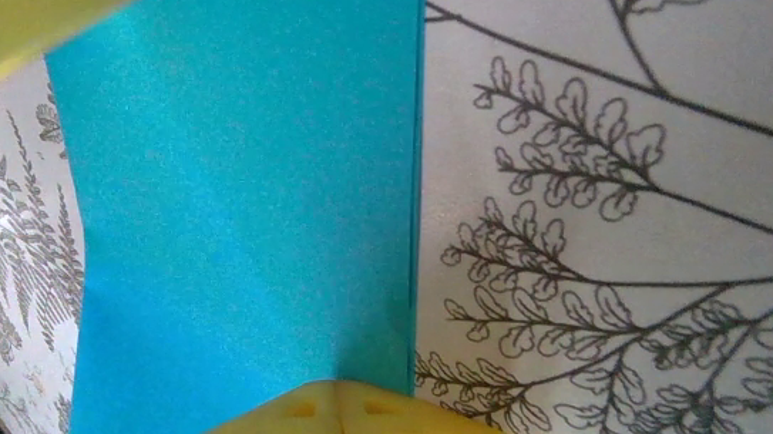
What's the range from the camera to the blue paper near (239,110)? (in centimeters) A rough figure will do. -> Approx. 8 centimeters.
How much should the claw move across and up or down to aim at the blue paper? (in centimeters) A rough figure will do. -> Left: 2 centimeters, up: 5 centimeters.
